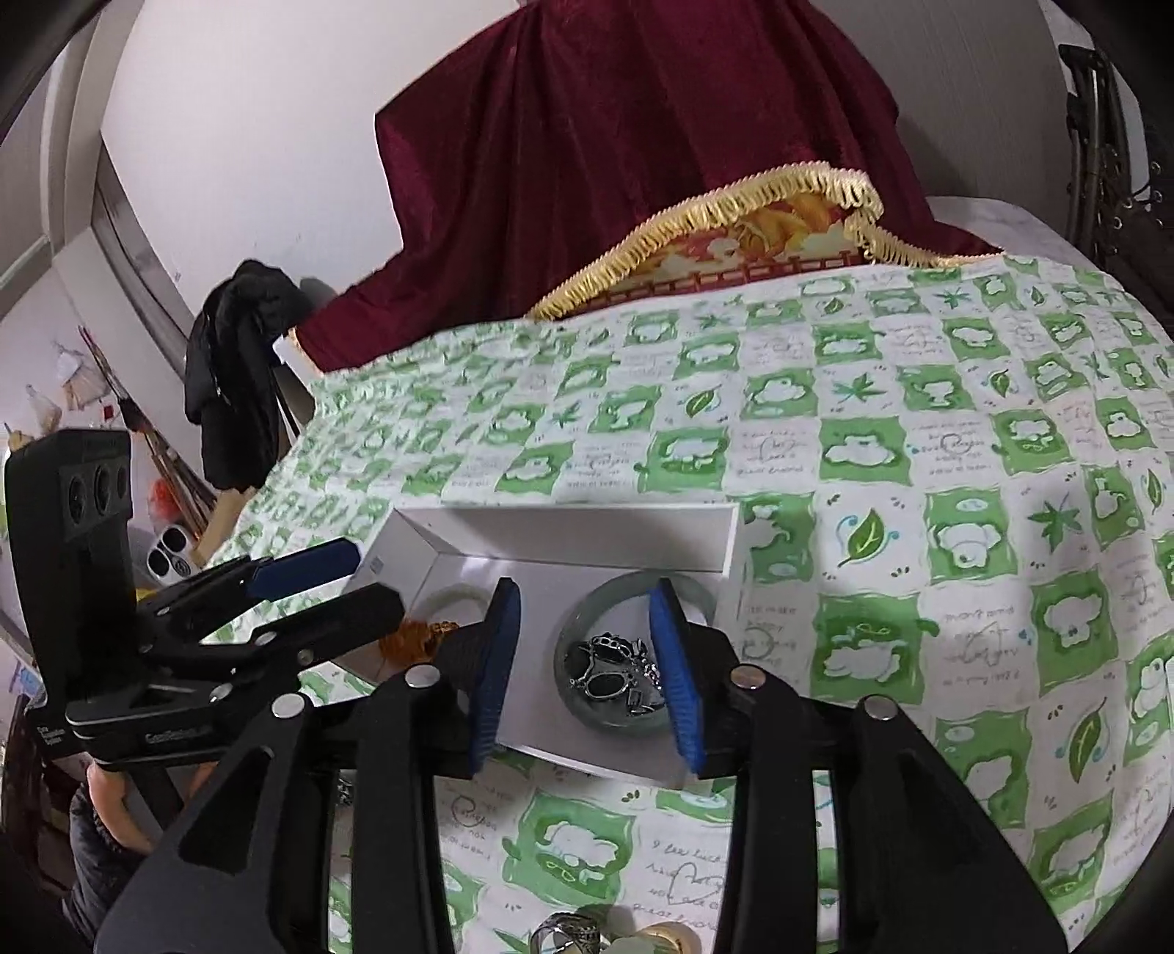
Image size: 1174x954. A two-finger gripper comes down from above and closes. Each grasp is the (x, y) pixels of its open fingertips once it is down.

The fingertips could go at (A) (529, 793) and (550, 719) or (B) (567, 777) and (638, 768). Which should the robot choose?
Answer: A

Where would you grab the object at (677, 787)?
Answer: [[594, 808], [610, 739]]

